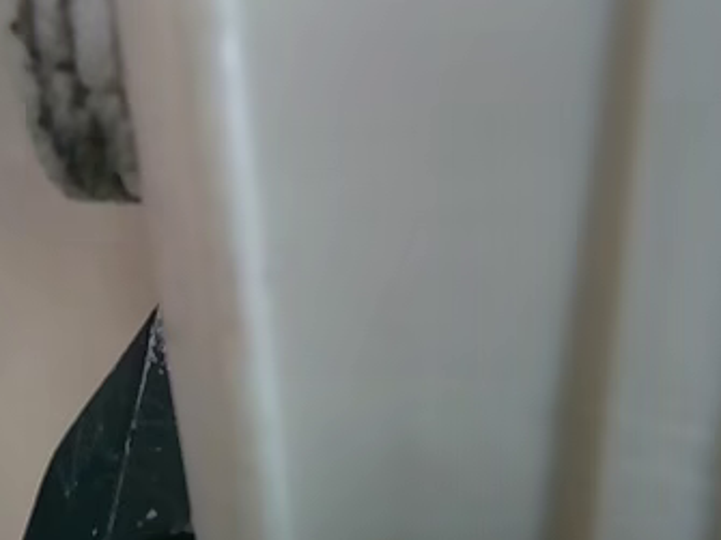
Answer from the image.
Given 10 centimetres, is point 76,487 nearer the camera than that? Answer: yep
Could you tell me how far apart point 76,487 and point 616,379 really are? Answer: They're about 4.1 centimetres apart.
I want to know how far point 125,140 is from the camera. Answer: I'd estimate 5.9 centimetres.
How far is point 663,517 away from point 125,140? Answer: It's about 4.7 centimetres.
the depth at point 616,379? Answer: Estimated at 6.0 centimetres.
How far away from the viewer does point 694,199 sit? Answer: Somewhere near 5.6 centimetres.
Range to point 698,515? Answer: The depth is 6.3 centimetres.
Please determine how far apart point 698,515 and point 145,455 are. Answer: Approximately 4.1 centimetres.
